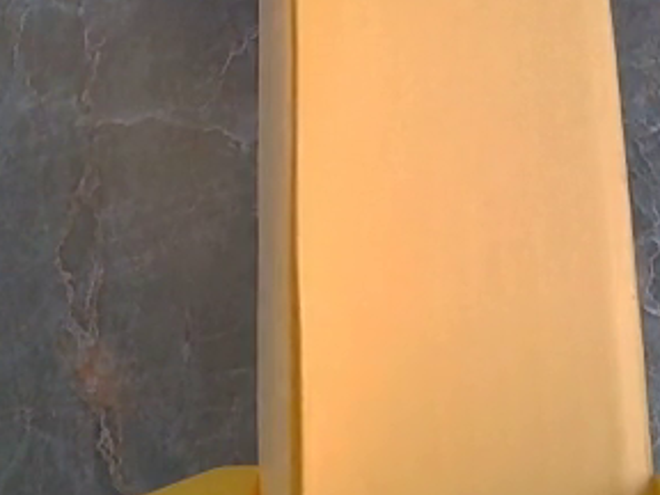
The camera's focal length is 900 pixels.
- Report the depth value at the surface at 301,253. [cm] Roughly is fine.
= 9
- Can you tell if the surface at 606,333 is more than 4 cm away from the camera? Write 1 for yes and 0 for no.
= 1
- Tell me the distance from the viewpoint to the surface at 367,422. [cm] Roughly is fine.
= 9
- In this image, which is closer: the surface at 24,289 or the surface at 422,347?
= surface at 422,347
- The surface at 315,42 — depth (cm)? Roughly is fine.
= 10
